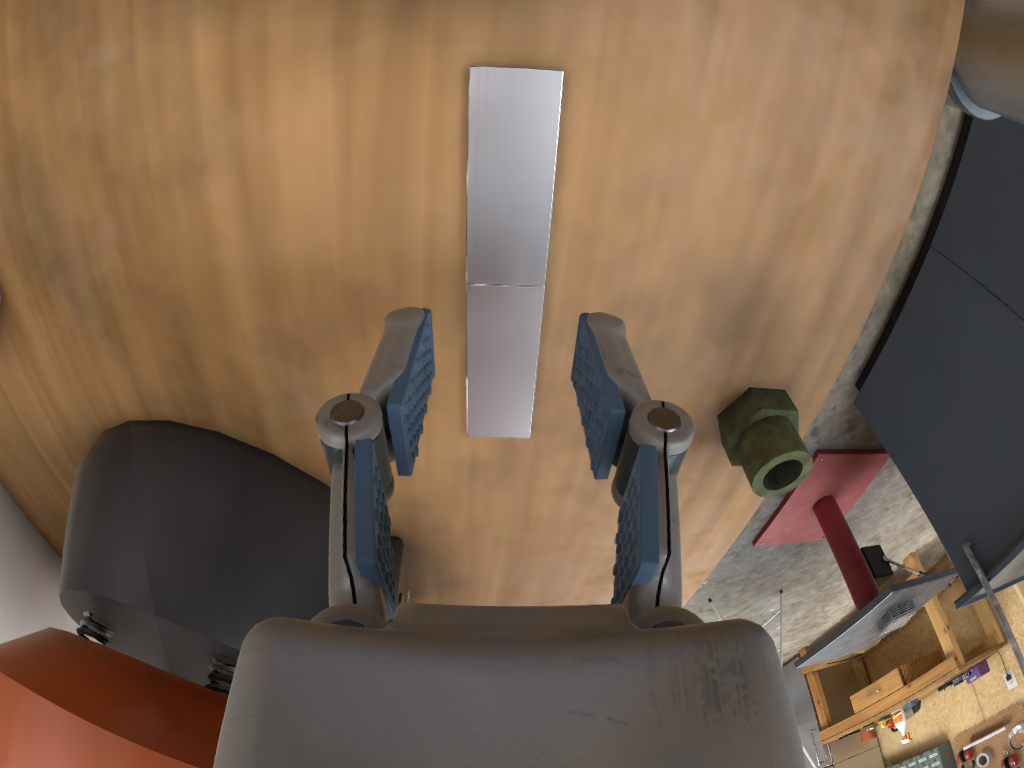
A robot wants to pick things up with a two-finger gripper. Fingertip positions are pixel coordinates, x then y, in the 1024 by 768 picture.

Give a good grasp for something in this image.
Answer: [[704, 458], [811, 395]]

